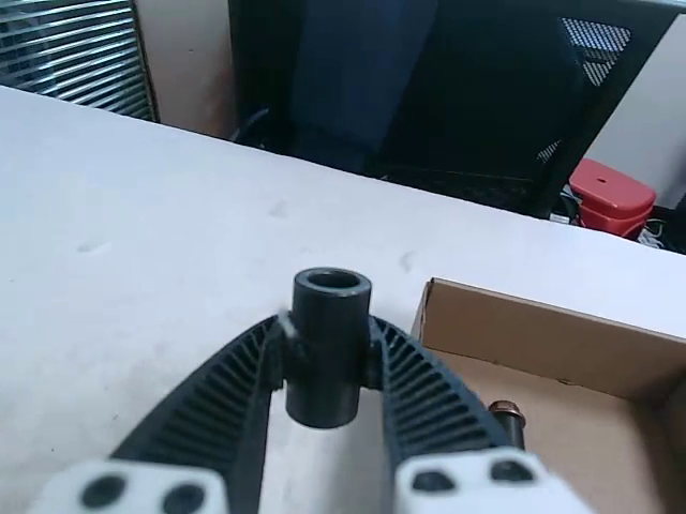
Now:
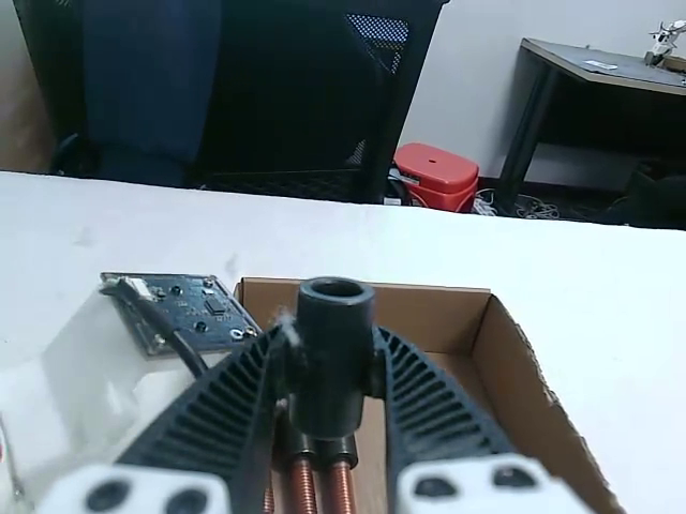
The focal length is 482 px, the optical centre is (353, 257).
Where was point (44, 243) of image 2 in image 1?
[247, 209]
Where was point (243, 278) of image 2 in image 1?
[434, 279]
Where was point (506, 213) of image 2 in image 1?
[676, 249]
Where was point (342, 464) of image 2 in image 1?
hidden
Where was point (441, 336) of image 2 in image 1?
[630, 381]
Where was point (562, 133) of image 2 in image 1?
out of view
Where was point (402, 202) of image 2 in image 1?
[571, 222]
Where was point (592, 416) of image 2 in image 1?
out of view
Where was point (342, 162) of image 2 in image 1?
[514, 170]
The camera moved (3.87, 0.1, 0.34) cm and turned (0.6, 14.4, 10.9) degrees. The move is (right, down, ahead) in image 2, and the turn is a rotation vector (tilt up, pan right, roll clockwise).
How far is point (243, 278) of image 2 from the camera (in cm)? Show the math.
Same point in image 1: (434, 279)
Lens distortion: small
Corrected for the turn = (434, 279) rotated by (-0.6, -14.4, -10.9) degrees = (316, 280)
Disparity in x = 316 - 243 = 73 px
Pixels from centre = 316 - 353 = -37 px
Depth = (focal length * move right - pixels from centre * move ahead) / disparity = (482 * 3.87 - (-37) * 0.34) / 73 = (1865.34 - (-12.58)) / 73 = 1877.92 / 73 = 25.7 cm
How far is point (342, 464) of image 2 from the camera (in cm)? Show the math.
Same point in image 1: hidden, so can't triangulate
Estimated depth ≈ 22.1 cm
